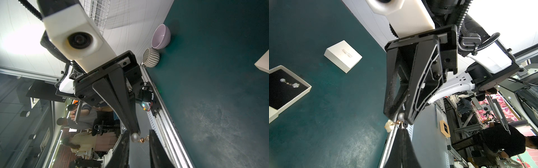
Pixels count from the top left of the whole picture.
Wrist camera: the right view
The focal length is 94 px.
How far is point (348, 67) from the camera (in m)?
0.34
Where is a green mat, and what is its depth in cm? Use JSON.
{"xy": [334, 116], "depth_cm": 27.3}
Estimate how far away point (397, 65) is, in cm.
12.1
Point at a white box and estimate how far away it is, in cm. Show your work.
Position in the image: (344, 55)
Edge pixels: (334, 64), (351, 46)
Span in pixels = sqrt((351 - 334)**2 + (64 - 46)**2) = 25 px
Physical span ~ 9.5 cm
Depth = focal length * physical span / span in pixels = 94 * 9.5 / 25 = 35.7 cm
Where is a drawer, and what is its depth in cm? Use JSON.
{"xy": [295, 100], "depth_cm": 22.0}
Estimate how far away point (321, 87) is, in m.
0.28
